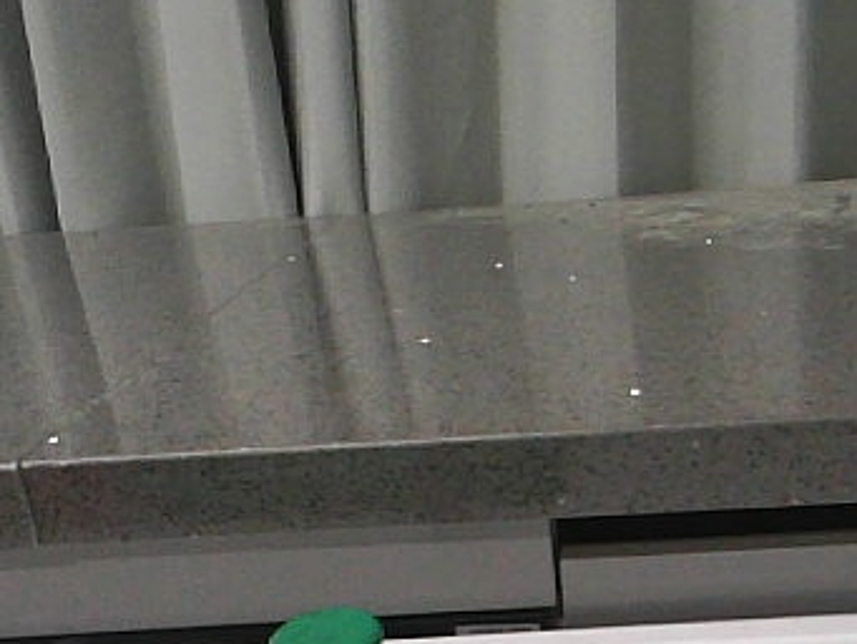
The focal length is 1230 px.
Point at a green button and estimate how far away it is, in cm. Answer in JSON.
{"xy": [335, 640], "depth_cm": 41.4}
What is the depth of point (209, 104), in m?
1.083
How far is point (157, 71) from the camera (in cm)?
109.3
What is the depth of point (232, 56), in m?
1.061
